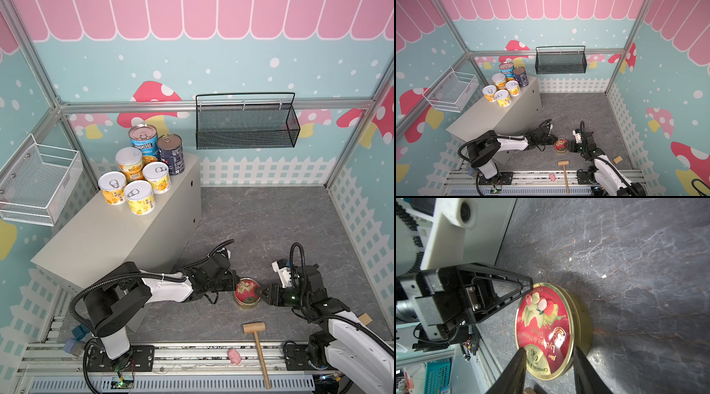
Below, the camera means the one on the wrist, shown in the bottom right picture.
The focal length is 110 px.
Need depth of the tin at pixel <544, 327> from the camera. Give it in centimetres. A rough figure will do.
12 centimetres
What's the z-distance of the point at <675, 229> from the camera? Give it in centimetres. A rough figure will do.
9 centimetres
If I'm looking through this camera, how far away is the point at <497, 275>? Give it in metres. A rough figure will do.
0.13 metres
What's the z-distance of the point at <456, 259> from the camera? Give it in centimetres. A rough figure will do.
13 centimetres
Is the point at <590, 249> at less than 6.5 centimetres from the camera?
No
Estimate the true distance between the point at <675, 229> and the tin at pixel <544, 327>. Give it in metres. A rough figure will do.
0.14 metres
